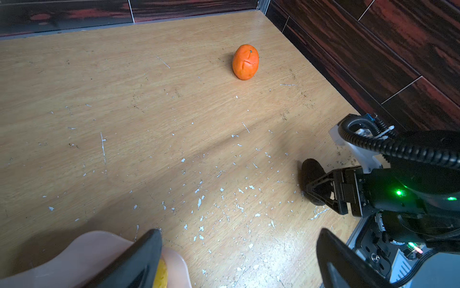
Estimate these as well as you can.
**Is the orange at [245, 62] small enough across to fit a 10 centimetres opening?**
yes

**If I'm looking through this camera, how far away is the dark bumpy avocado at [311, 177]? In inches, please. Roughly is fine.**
Around 13 inches.

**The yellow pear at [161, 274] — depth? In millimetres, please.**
It's roughly 170 millimetres from the lens.

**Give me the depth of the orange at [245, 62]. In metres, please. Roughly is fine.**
Looks like 0.40 metres.

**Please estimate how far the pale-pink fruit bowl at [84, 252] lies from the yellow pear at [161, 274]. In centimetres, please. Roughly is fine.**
9 centimetres

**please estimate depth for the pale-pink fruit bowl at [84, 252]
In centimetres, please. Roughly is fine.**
18 centimetres from the camera.

